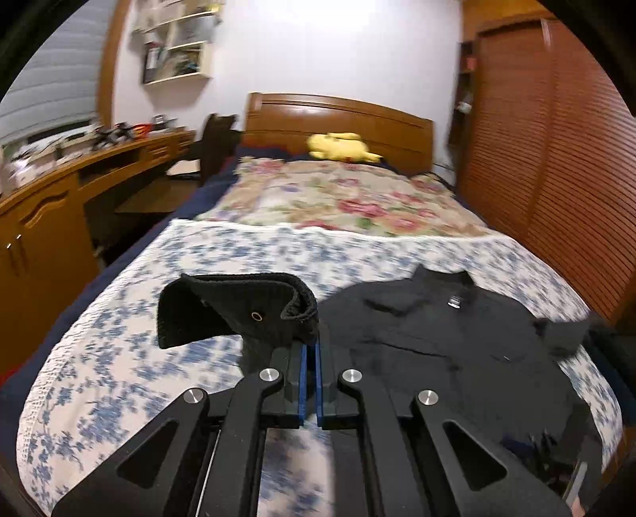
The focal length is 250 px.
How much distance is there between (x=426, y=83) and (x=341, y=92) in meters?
0.63

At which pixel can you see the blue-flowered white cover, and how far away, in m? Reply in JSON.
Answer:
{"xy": [131, 358], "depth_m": 0.247}

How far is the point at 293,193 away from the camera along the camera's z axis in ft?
2.86

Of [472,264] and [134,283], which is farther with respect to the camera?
[472,264]

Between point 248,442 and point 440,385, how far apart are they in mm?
294

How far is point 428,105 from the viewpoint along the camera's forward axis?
1294 millimetres

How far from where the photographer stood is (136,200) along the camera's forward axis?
877mm

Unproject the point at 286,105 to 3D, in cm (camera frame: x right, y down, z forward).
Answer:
(-16.3, -102.3, 129.1)

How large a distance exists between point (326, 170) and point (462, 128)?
3.348 ft

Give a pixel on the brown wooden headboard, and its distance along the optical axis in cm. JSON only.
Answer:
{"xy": [338, 119], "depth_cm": 133.2}

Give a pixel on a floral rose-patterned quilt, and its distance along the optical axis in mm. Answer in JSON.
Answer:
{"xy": [338, 199], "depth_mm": 888}

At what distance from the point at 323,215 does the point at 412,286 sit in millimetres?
385

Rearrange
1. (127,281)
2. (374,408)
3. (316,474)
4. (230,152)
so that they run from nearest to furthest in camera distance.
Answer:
(374,408) → (316,474) → (127,281) → (230,152)

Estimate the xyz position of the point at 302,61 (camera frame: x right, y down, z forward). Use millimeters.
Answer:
(-59, -1331, 1160)

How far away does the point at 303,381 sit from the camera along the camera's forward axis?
0.08 m

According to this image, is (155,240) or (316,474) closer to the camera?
(316,474)

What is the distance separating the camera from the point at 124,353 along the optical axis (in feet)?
0.82

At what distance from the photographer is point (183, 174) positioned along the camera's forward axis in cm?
106.8

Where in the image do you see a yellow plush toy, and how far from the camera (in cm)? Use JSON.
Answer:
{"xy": [342, 147], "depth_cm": 126.7}

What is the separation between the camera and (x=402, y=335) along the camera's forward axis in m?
0.32

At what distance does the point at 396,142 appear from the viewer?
138.8cm

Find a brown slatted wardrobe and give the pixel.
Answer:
[557,139]

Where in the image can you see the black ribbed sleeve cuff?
(254,310)
